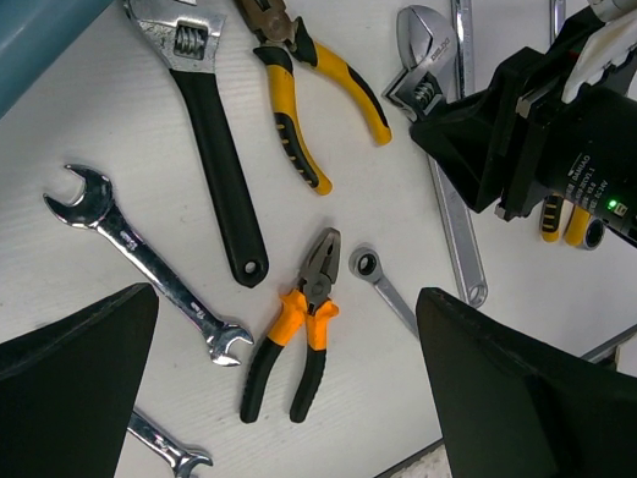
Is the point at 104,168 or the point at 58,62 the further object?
the point at 104,168

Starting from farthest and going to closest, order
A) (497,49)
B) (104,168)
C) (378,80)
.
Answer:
(497,49), (378,80), (104,168)

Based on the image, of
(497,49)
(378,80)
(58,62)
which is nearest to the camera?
(58,62)

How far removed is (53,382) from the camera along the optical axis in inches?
3.42

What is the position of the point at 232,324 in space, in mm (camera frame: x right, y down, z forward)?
(-54, 54, 300)

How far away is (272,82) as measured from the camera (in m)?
0.27

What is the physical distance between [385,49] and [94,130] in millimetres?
187

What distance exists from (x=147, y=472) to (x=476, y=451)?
260 mm

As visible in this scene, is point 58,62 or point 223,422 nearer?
point 58,62

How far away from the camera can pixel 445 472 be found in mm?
448

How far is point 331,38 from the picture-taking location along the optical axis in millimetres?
292

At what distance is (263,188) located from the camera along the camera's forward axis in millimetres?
292

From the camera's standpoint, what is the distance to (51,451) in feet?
0.28

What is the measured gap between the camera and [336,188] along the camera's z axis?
12.53 inches

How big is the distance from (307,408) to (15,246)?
8.32 inches

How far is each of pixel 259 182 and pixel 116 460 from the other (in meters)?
0.19

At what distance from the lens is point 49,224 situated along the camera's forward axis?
0.24 m

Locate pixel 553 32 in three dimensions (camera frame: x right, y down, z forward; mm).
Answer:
(189, -166, 386)

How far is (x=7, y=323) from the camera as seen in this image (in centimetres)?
23.7

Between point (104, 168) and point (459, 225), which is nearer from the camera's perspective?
point (104, 168)

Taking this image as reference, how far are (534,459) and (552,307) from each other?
44.4 centimetres

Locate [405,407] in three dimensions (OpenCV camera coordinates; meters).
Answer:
(0.073, 0.142, 0.403)

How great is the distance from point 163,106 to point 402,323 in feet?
0.78
